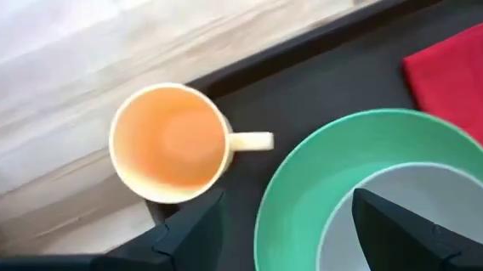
The distance separating the tray at 343,56 from the fingertips is 23 cm.
The lateral correction needed for the cup at 175,143 is to the left.
The along-axis distance from the fingertips to the cup at 175,143 works out to 17 cm.
